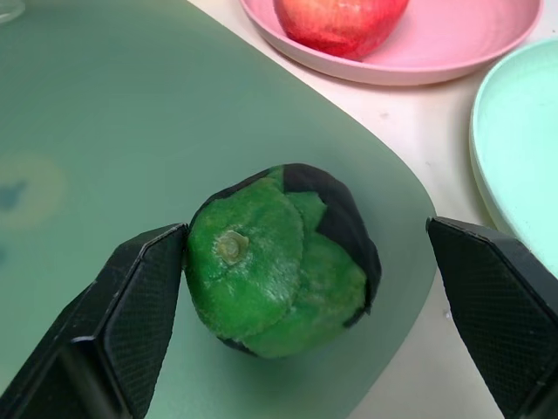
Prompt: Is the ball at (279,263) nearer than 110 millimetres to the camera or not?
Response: Yes.

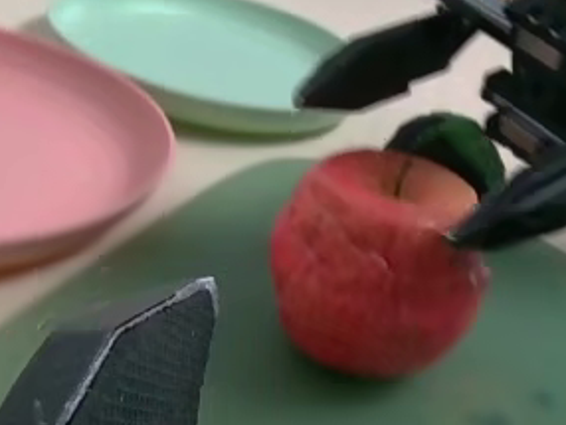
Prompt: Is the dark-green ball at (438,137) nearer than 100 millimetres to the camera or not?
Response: No.

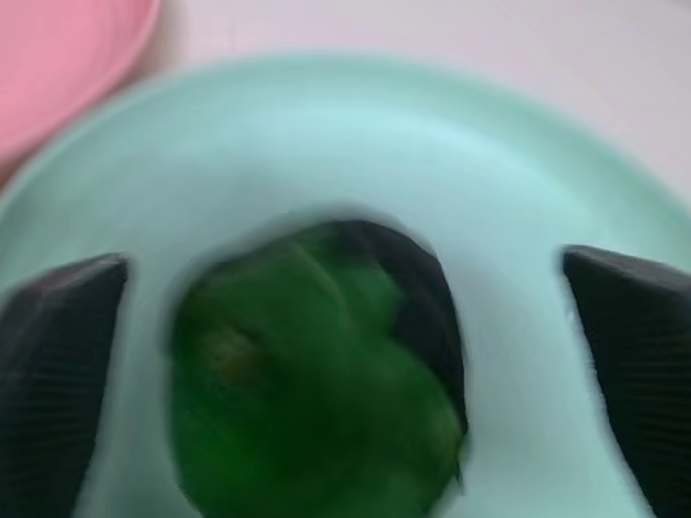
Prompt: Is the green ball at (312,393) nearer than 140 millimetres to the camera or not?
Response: Yes.

